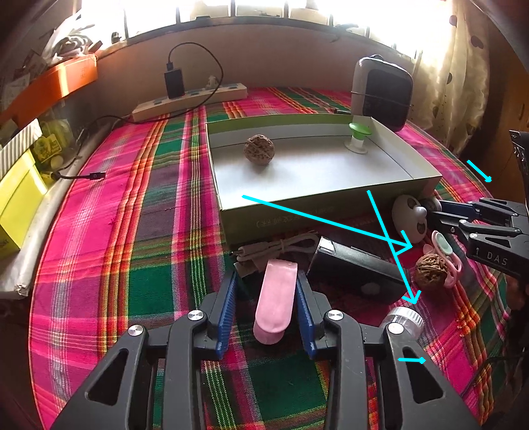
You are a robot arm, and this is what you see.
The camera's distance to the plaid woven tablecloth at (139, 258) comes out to 13.6 cm.
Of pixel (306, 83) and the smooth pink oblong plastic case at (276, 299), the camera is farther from pixel (306, 83).
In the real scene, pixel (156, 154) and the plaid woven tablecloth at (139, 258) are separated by 15.9 cm, point to point.
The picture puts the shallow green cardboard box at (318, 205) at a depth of 13.6 cm.
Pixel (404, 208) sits 14.7 cm from the camera.
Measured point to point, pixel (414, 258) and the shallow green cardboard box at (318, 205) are 10.1 cm apart.
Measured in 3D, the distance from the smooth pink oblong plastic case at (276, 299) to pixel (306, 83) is 60.8 cm.
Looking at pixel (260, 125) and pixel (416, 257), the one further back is pixel (260, 125).
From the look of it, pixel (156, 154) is 23.2 cm from the camera.
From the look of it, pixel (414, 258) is 13.9 cm from the camera.
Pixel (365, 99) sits 26.5 cm from the camera.
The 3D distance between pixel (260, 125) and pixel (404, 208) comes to 18.2 cm.
